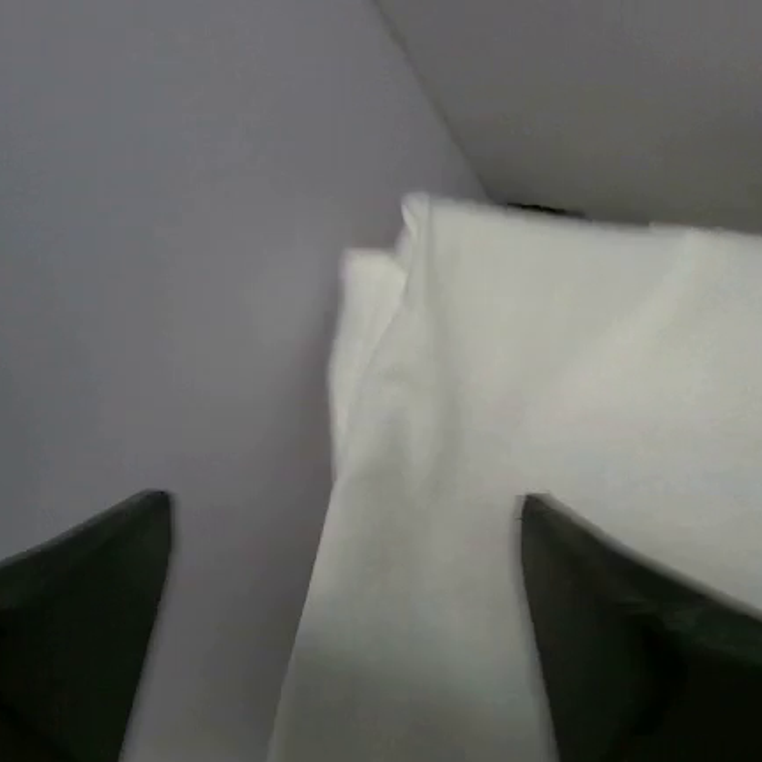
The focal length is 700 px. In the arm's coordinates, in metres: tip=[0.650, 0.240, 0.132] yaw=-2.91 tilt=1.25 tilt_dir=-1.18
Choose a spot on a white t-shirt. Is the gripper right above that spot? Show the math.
White t-shirt: pixel (628, 407)
Where the gripper would land: (461, 558)
Error right in the image ~ 0.054 m
Error up in the image ~ 0.042 m
Image right, in the arm's axes = (cos(yaw), sin(yaw)) = (cos(-2.91), sin(-2.91)) = (-0.973, -0.230)
Image up, in the arm's axes = (-sin(yaw), cos(yaw)) = (0.230, -0.973)
Move = error right * image right + error up * image up = 0.054 * (-0.973, -0.230) + 0.042 * (0.230, -0.973) = (-0.043, -0.053) m
Goal = tip + move = (0.650, 0.240) + (-0.043, -0.053) = (0.607, 0.187) m
Distance to move = sqrt((-0.043)**2 + (-0.053)**2) = 0.068 m
Lined up (within 0.02 m)? 0.068 >= 0.02, so no
